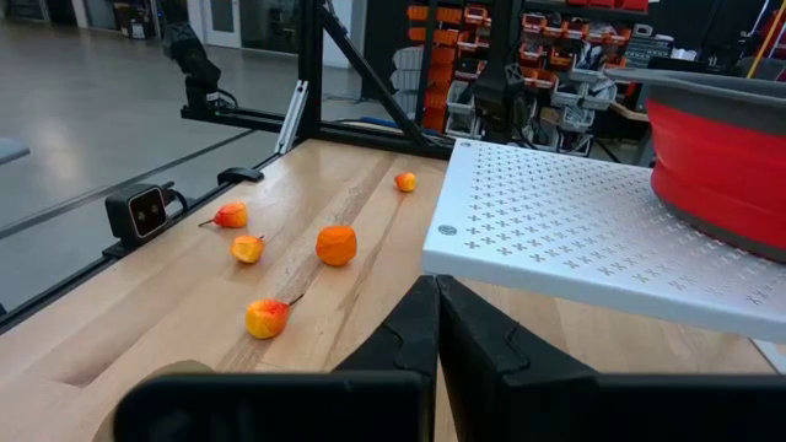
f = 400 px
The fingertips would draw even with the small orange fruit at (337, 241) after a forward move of 10 in.
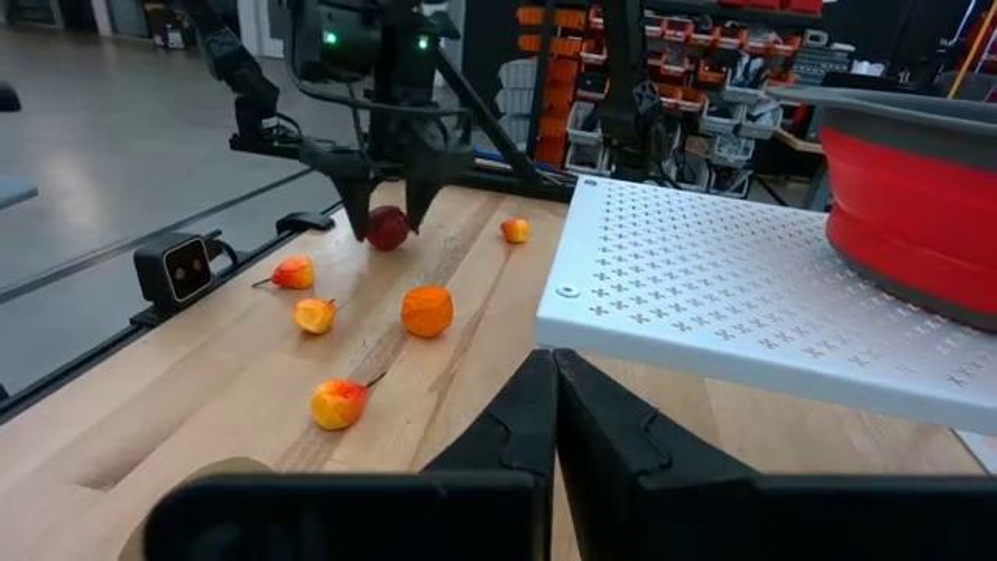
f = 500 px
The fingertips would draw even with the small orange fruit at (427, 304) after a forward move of 11 in.
